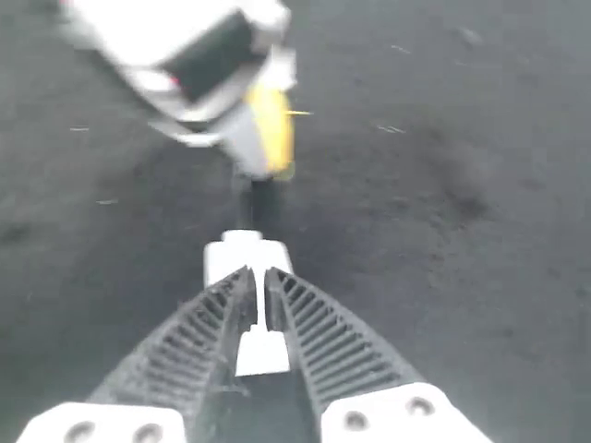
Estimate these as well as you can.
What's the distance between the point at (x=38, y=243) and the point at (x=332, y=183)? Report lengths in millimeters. approximately 128 mm
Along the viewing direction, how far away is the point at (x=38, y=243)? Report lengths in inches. approximately 6.5 in
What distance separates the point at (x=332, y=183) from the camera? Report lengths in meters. approximately 0.202 m
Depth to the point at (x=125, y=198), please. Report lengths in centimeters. approximately 17.9 cm
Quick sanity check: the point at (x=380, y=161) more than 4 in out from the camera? yep
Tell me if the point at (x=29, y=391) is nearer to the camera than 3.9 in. nope
